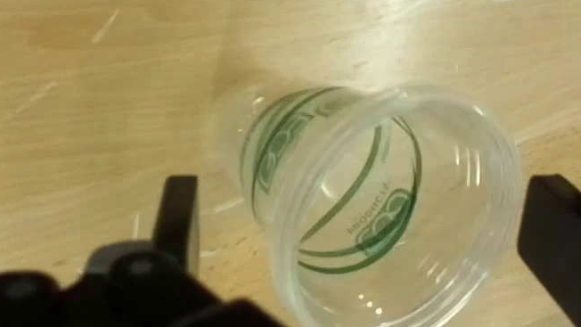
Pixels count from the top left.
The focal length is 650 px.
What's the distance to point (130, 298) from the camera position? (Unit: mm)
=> roughly 106 mm
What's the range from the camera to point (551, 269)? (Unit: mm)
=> roughly 155 mm
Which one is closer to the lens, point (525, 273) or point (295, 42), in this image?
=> point (295, 42)
